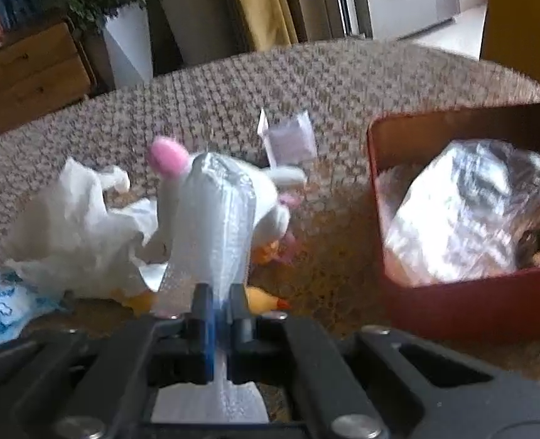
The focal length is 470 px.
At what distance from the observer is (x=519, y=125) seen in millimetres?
337

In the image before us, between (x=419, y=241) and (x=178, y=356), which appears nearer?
(x=178, y=356)

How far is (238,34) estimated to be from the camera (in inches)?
65.66

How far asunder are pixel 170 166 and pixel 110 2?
1.541 m

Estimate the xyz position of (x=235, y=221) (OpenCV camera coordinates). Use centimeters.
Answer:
(-1.1, 0.1, 14.8)

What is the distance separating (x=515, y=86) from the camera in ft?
1.517

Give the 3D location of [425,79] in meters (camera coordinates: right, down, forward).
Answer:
(0.187, -0.161, 0.515)

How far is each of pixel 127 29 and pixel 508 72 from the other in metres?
1.493

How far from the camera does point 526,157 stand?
30.9 centimetres

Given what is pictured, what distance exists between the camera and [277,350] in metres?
0.102

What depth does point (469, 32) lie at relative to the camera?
180.7 cm

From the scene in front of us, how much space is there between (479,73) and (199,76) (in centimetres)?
39.2

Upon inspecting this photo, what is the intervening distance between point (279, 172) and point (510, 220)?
0.591ft

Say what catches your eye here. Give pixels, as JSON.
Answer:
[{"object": "clear plastic strip", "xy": [215, 222]}, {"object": "crinkled clear bag", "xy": [469, 215]}]

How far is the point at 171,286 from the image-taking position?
0.143 m

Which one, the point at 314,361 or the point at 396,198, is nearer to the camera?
the point at 314,361

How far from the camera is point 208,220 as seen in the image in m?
0.146

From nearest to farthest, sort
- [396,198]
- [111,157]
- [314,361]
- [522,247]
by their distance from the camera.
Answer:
1. [314,361]
2. [522,247]
3. [396,198]
4. [111,157]
